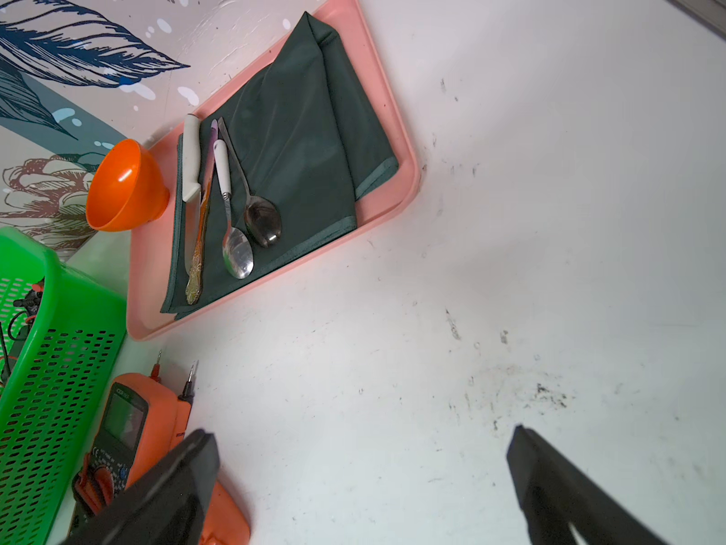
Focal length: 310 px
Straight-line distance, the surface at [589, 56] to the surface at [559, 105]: 4 cm.
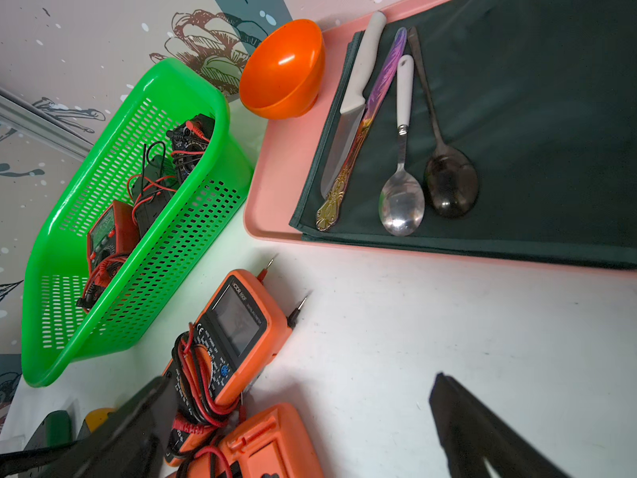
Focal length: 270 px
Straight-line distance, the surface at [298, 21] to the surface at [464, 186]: 25 cm.
